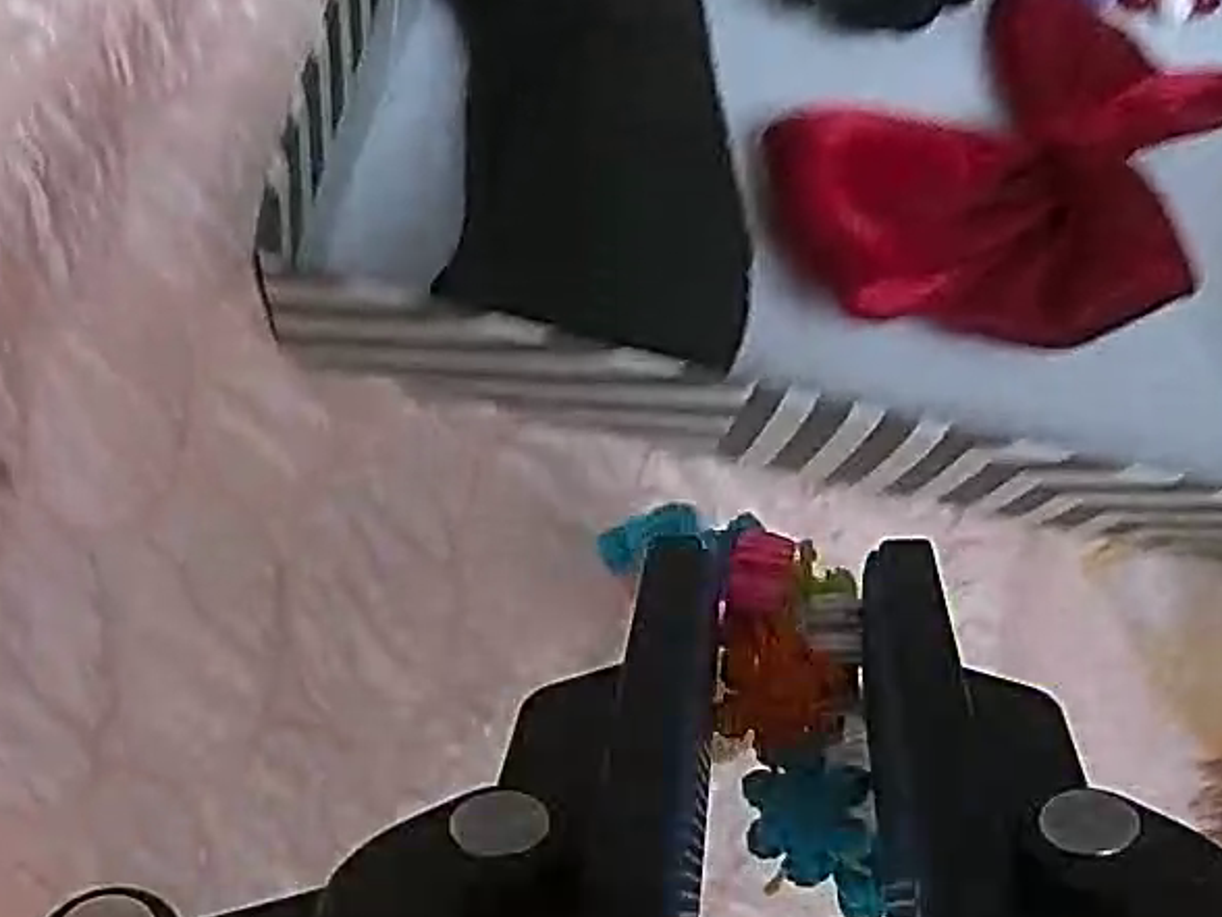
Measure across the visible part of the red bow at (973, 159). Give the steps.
True span ~ 7.0 cm
Edge pixels: (820, 106), (1176, 229)
Apparent span = sqrt((1176 - 820)**2 + (229 - 106)**2) = 377 px
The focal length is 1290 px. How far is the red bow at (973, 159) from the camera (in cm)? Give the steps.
Depth = focal length * true span / apparent span = 1290 * 7.0 / 377 = 24.0 cm
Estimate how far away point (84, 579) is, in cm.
18.1
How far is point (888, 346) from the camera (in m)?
0.237
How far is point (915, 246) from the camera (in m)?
0.224
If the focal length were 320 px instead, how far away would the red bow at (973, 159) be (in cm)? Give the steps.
Depth = focal length * true span / apparent span = 320 * 7.0 / 377 = 5.9 cm
